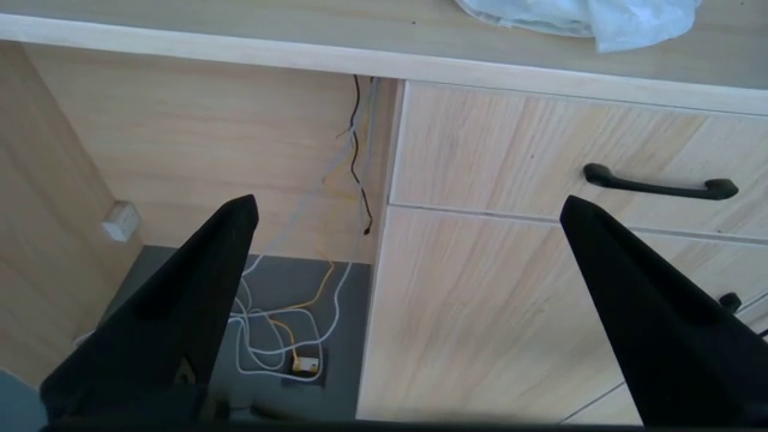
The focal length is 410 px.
The bag and the wall socket at column 121, row 222: which one is nearer to the camera?
Answer: bag
What gripper opening do I need for the wall socket at column 121, row 222 in cm? Just the number.
Answer: 7.8
